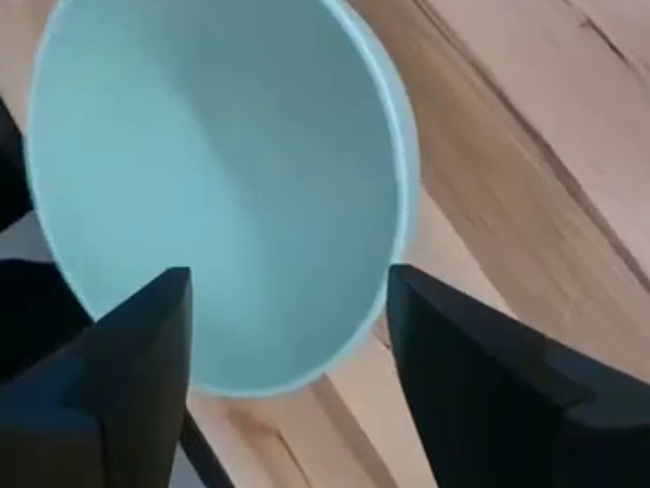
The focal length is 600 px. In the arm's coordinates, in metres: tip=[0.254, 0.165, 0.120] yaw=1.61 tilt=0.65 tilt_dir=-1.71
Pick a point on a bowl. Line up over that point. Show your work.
Bowl: pixel (220, 152)
Going straight down, the gripper lands at: (497, 164)
Error right in the picture: about -0.108 m
Error up in the picture: about -0.004 m
Picture right, in the arm's axes = (cos(yaw), sin(yaw)) = (cos(1.61), sin(1.61)) = (-0.039, 0.999)
Picture up, in the arm's axes = (-sin(yaw), cos(yaw)) = (-0.999, -0.039)
Move = error right * picture right + error up * picture up = -0.108 * (-0.039, 0.999) + (-0.004) * (-0.999, -0.039) = (0.008, -0.108) m
New position = tip + move = (0.254, 0.165) + (0.008, -0.108) = (0.262, 0.057) m
Length of the move = sqrt(0.008^2 + (-0.108)^2) = 0.108 m
Lined up already (within 0.02 m)? 0.108 >= 0.02, so no
